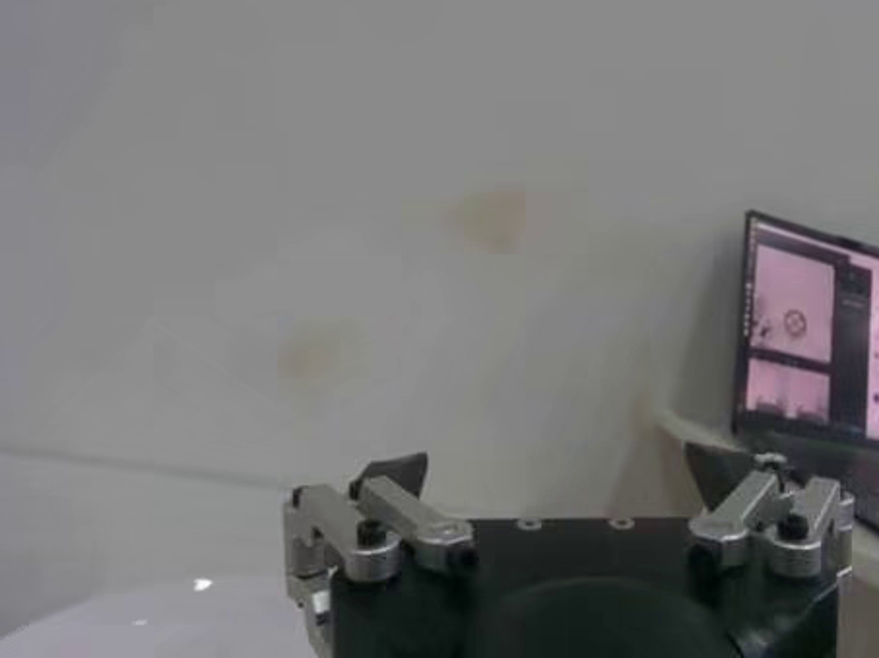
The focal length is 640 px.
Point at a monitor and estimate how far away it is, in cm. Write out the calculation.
Location: (860, 327)
Edges: (847, 439), (871, 246)
Size in pixels = √((871 − 847)² + (439 − 246)²) = 194 px
True size ≈ 24.0 cm
Depth = focal length × true size / size in pixels = 640 × 24.0 / 194 = 79.2 cm
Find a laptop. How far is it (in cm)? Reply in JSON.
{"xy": [856, 383], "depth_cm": 73.6}
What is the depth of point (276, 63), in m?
0.603
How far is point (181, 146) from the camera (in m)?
0.593
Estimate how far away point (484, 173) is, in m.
0.672
